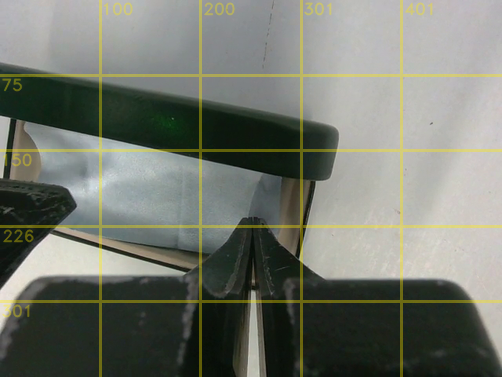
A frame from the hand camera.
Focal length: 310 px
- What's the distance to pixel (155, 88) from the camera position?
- Approximately 164 millimeters.
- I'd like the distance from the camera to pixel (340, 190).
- Approximately 153 millimeters.
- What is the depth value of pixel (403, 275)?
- Approximately 151 millimeters.
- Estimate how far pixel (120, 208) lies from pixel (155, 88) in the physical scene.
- Approximately 69 millimeters.
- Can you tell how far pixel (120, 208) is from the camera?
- Approximately 172 millimeters.
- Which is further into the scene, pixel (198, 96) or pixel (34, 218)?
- Pixel (198, 96).
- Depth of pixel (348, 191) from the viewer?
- Approximately 152 millimeters.
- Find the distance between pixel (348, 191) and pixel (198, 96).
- Approximately 90 millimeters.
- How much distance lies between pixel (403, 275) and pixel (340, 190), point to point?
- Approximately 52 millimeters.
